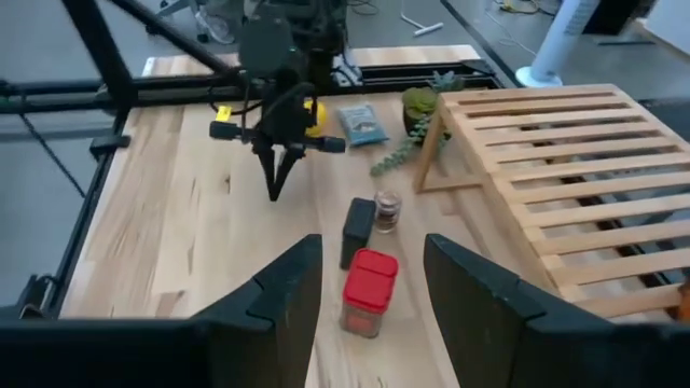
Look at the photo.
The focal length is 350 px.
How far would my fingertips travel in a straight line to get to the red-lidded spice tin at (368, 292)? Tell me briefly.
It measures 24.9 centimeters.

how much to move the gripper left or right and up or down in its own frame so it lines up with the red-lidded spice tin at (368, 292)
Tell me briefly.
The gripper should go 1.3 centimeters right and 15.8 centimeters down.

